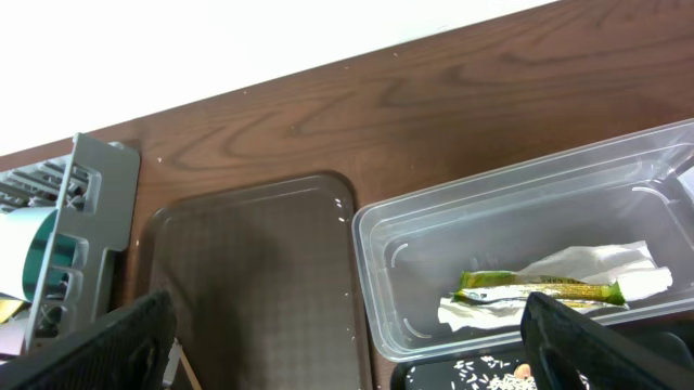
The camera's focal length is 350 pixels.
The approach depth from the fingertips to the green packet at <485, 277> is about 20 centimetres.
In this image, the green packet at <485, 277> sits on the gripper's right.
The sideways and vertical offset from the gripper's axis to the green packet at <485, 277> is 14 centimetres right and 14 centimetres down.
